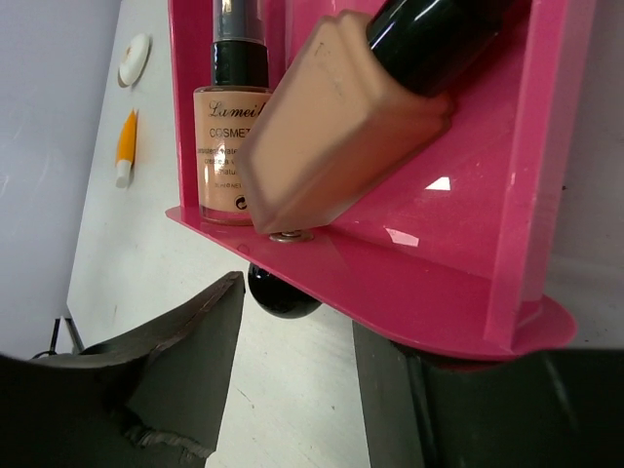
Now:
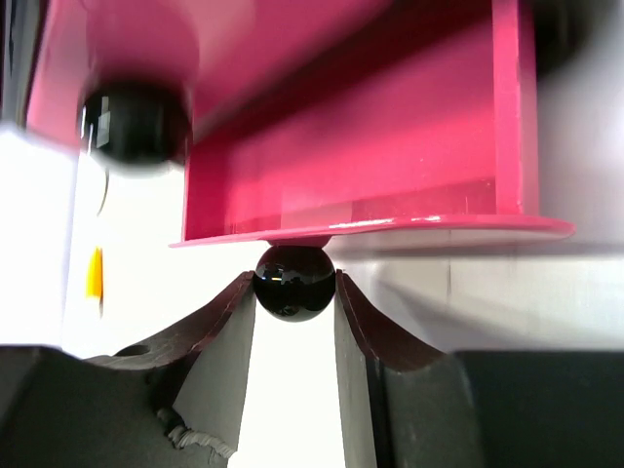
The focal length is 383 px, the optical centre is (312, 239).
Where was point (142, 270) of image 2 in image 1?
hidden
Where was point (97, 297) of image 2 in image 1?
[128, 162]
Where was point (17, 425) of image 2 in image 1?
on the gripper
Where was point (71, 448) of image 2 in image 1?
on the gripper
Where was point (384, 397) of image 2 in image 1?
on the gripper
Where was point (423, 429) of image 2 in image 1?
on the gripper
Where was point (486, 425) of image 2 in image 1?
on the gripper
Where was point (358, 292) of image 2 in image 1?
on the gripper
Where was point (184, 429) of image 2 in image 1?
on the gripper
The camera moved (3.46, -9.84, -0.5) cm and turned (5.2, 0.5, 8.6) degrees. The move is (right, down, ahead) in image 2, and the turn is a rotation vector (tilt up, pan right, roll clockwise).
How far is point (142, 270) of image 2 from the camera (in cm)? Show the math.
Match in image 1: hidden, so can't triangulate
Depth ≈ 40.7 cm
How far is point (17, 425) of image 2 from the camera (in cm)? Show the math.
Match in image 1: it moves with the camera, so can't triangulate
Depth ≈ 3.3 cm
